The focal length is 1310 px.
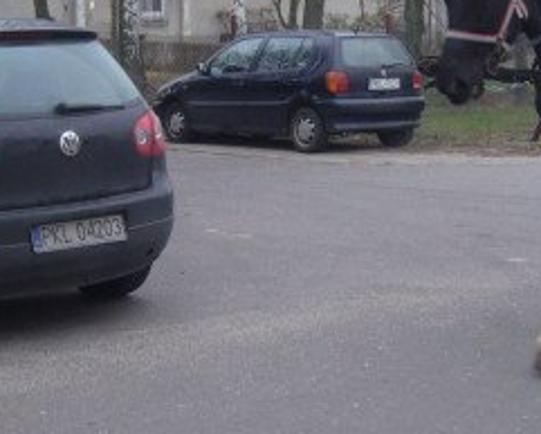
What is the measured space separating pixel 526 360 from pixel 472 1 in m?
1.79

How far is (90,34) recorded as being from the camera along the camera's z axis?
777cm

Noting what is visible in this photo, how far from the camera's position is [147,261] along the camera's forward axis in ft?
25.2

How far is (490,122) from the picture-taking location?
2084 centimetres

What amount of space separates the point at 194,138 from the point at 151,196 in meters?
12.1

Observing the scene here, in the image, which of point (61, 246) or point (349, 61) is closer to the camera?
point (61, 246)

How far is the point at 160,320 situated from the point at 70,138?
118 cm

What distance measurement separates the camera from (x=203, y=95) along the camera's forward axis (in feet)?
61.9

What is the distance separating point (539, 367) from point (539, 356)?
0.05m

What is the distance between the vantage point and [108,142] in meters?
7.34

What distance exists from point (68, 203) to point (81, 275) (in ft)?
1.31

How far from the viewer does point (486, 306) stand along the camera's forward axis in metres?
7.70

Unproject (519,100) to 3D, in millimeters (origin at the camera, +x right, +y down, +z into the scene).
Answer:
(4767, -2223, 24756)

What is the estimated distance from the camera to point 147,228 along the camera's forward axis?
7.48m

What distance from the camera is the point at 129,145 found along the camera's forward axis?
7.47m

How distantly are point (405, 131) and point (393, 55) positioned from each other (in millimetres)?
1069

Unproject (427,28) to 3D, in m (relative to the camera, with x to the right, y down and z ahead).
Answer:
(3.89, -4.66, 32.04)

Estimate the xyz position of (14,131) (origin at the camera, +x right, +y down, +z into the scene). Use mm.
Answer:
(-1335, -449, 6934)

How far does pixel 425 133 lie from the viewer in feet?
63.7

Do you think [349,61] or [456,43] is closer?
[456,43]
